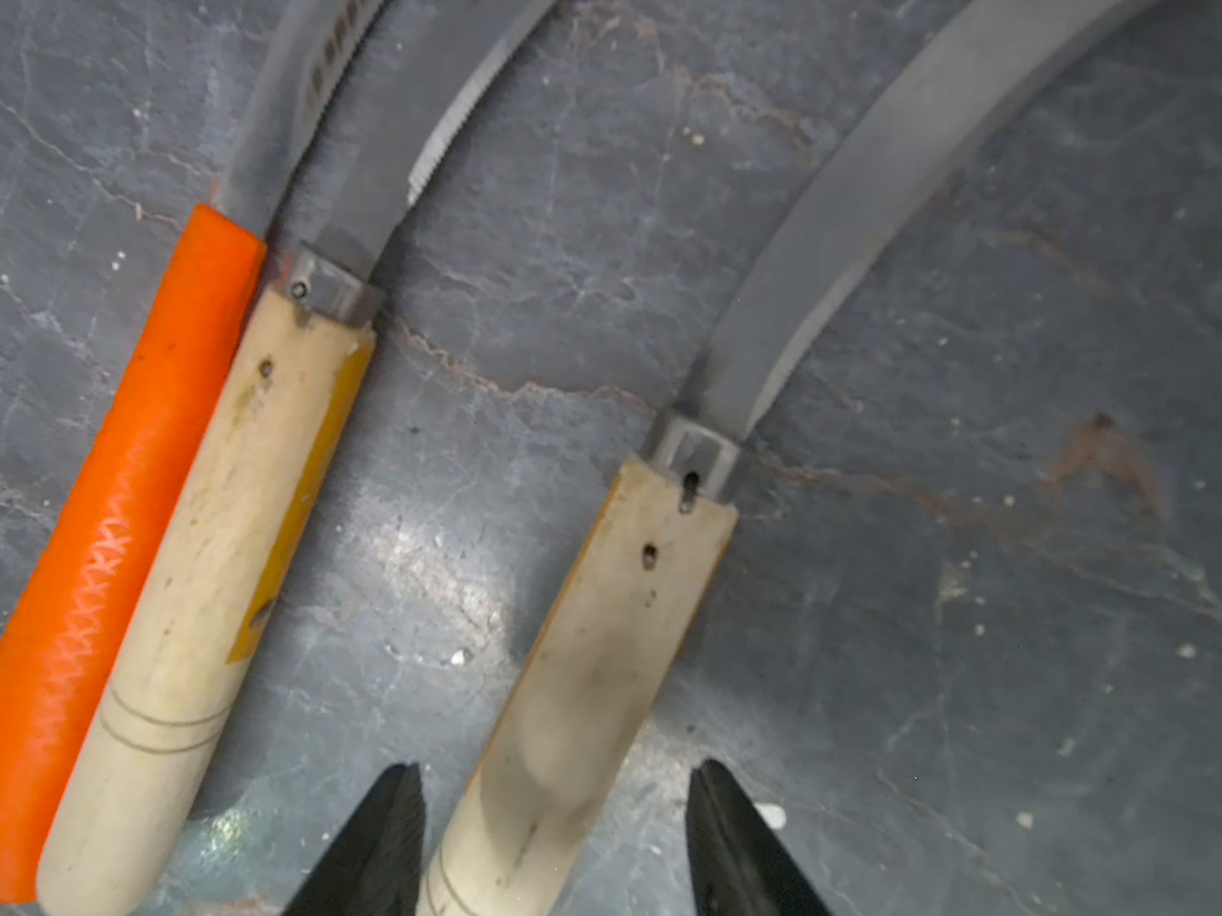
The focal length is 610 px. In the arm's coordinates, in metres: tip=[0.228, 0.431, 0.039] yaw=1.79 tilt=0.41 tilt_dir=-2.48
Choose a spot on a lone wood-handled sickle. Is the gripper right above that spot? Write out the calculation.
Lone wood-handled sickle: pixel (612, 621)
Going straight down, the gripper lands at: (566, 777)
Gap right in the picture ≈ 0.007 m
Gap up in the picture ≈ 0.025 m
Picture right, in the arm's axes = (cos(yaw), sin(yaw)) = (cos(1.79), sin(1.79)) = (-0.217, 0.976)
Picture up, in the arm's axes = (-sin(yaw), cos(yaw)) = (-0.976, -0.217)
Move = gap right * picture right + gap up * picture up = 0.007 * (-0.217, 0.976) + 0.025 * (-0.976, -0.217) = (-0.026, 0.001) m
New position = tip + move = (0.228, 0.431) + (-0.026, 0.001) = (0.202, 0.432) m
Distance to move = sqrt((-0.026)^2 + 0.001^2) = 0.026 m
Lined up (within 0.02 m)? 0.026 >= 0.02, so no
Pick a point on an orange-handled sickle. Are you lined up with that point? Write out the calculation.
Orange-handled sickle: pixel (96, 565)
Going straight down, the gripper lands at: (566, 777)
Gap right in the picture ≈ -0.096 m
Gap up in the picture ≈ 0.025 m
Picture right, in the arm's axes = (cos(yaw), sin(yaw)) = (cos(1.79), sin(1.79)) = (-0.217, 0.976)
Picture up, in the arm's axes = (-sin(yaw), cos(yaw)) = (-0.976, -0.217)
Move = gap right * picture right + gap up * picture up = -0.096 * (-0.217, 0.976) + 0.025 * (-0.976, -0.217) = (-0.004, -0.099) m
New position = tip + move = (0.228, 0.431) + (-0.004, -0.099) = (0.224, 0.332) m
Distance to move = sqrt((-0.004)^2 + (-0.099)^2) = 0.099 m
Lined up (within 0.02 m)? 0.099 >= 0.02, so no
